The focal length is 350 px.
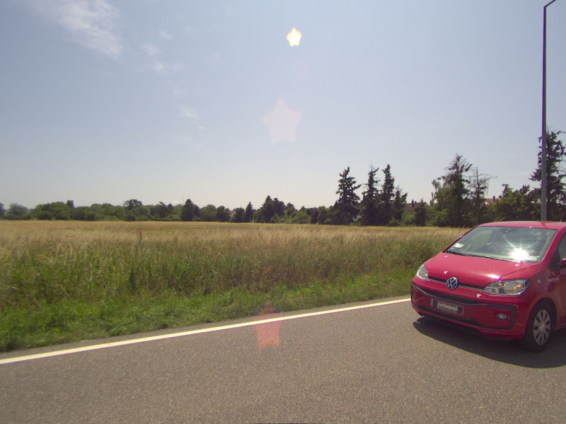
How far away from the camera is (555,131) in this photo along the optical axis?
7347 centimetres

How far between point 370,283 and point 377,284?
181 mm

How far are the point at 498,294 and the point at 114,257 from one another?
6749 mm

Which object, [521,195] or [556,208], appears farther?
[521,195]

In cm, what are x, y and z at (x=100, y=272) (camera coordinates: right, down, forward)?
(-317, 101, 611)

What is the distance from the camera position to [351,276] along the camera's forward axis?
781 centimetres

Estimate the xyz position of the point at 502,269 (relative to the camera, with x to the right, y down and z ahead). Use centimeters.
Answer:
(298, 75, 467)

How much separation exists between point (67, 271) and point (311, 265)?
15.1ft

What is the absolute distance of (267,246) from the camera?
353 inches

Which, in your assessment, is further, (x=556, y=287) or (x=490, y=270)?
(x=490, y=270)

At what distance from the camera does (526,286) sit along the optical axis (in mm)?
4360

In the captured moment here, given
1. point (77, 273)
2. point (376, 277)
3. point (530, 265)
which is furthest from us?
point (376, 277)

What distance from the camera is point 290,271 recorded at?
24.7 feet

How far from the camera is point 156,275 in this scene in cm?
637

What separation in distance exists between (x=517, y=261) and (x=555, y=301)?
0.67 m

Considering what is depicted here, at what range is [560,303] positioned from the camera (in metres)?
4.31

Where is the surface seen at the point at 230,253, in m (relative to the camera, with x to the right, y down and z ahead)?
(-1.25, 0.96, 8.37)

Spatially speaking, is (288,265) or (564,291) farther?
(288,265)

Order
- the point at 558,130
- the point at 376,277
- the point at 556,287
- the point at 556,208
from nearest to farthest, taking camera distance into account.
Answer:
the point at 556,287
the point at 376,277
the point at 556,208
the point at 558,130

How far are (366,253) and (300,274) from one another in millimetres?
2321

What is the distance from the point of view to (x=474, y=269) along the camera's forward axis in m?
4.99

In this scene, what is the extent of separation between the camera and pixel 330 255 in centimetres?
804

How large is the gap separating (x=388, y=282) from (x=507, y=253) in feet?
8.99
